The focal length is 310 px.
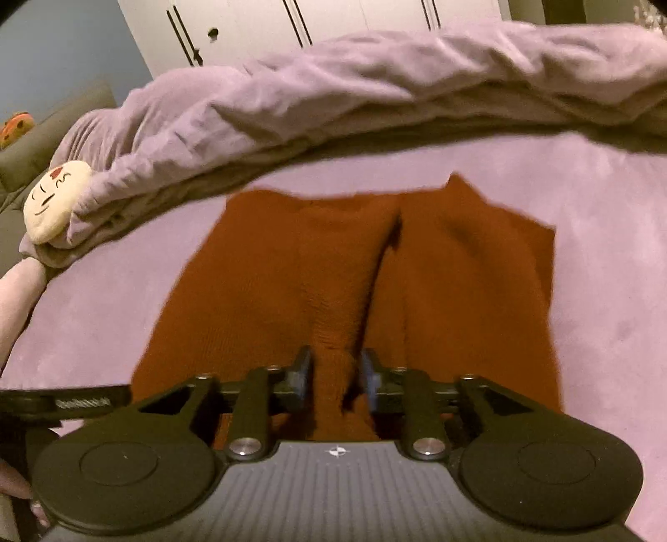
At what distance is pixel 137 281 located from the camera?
1.248 ft

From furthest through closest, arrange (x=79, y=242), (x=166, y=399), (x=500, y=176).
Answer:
1. (x=79, y=242)
2. (x=500, y=176)
3. (x=166, y=399)

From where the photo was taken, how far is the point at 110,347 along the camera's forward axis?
296 mm

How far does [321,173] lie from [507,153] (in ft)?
0.774

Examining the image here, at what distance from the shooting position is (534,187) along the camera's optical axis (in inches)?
9.38

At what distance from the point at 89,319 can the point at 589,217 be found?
0.621m

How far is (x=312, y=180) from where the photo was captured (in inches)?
15.42

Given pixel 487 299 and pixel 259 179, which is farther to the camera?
pixel 259 179

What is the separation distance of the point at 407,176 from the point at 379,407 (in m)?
0.285

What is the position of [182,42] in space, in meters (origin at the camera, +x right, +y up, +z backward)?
(-1.094, 1.687, -1.484)

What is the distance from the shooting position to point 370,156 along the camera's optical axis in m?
0.387

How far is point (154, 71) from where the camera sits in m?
1.652

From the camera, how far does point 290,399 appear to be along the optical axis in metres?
0.093

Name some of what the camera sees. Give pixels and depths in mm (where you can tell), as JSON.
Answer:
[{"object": "garment", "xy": [334, 271]}, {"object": "plush toy", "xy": [54, 200]}, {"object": "duvet", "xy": [375, 84], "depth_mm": 337}]

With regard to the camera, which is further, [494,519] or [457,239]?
[457,239]

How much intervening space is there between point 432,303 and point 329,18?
1979 millimetres

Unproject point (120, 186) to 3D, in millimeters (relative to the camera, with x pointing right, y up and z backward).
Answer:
(-425, 187, -477)

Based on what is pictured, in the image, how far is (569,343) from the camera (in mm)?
144
